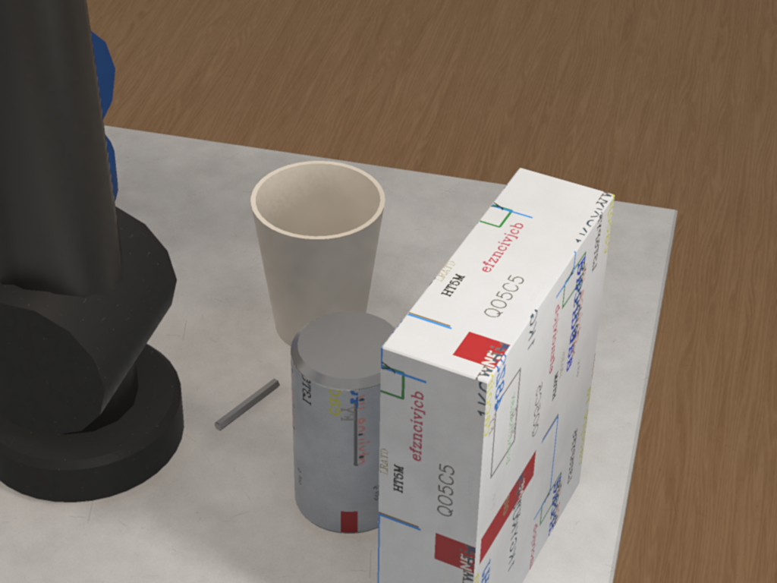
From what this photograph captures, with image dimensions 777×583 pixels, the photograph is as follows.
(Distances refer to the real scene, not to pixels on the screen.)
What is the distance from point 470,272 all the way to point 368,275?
0.860 feet

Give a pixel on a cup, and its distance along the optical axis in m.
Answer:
(316, 262), 1.042 m

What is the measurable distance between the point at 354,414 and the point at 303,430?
4.0 centimetres

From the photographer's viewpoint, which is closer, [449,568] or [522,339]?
[522,339]

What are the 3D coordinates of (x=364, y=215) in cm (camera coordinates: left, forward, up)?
(1.6, 109.5, 5.0)

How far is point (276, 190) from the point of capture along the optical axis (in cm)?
108.9

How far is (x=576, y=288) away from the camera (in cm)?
86.0

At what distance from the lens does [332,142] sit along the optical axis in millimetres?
2607

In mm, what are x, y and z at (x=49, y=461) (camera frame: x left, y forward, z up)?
(199, 972, -100)

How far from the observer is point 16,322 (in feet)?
3.015

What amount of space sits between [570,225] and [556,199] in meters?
0.024

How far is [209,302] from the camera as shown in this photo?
3.752ft

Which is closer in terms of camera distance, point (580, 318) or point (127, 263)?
point (580, 318)

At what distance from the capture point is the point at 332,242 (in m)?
1.032

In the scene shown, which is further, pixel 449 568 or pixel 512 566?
pixel 512 566

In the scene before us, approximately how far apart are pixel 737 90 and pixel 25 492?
1976 millimetres

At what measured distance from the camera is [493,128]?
2.644 metres

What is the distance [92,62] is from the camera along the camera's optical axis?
0.868 m
